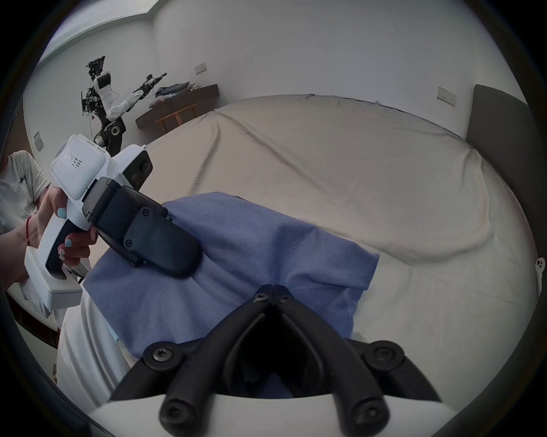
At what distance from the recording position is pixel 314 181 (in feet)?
0.736

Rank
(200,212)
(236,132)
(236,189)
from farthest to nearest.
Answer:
(236,132)
(236,189)
(200,212)

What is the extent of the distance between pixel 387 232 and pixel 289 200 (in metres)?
0.125

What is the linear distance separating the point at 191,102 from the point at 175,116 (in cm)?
20.9

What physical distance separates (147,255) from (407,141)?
60.0 cm

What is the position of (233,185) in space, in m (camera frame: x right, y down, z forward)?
(-0.062, -0.052, 0.244)

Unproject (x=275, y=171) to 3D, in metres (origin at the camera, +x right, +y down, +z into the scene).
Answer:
(0.003, -0.076, 0.255)

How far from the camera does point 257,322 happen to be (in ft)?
0.226

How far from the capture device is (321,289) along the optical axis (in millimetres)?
111

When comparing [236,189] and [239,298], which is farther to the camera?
[236,189]

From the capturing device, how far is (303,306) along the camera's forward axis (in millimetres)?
78

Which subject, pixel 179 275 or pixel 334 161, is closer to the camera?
pixel 179 275

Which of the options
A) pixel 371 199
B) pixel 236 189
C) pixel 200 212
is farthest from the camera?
pixel 236 189

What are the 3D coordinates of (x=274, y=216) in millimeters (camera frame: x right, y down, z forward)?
(1, -2, 133)

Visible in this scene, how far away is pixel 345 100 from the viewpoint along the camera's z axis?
79.6 cm

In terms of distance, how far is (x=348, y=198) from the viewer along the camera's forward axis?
194 millimetres

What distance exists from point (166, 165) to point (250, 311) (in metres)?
0.458

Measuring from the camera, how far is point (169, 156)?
0.416 m

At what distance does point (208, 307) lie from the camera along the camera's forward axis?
111 mm

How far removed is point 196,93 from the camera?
1071mm

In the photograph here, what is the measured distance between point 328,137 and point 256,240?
1.106 ft

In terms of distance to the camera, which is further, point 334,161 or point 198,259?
point 334,161

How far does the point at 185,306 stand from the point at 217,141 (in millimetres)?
433
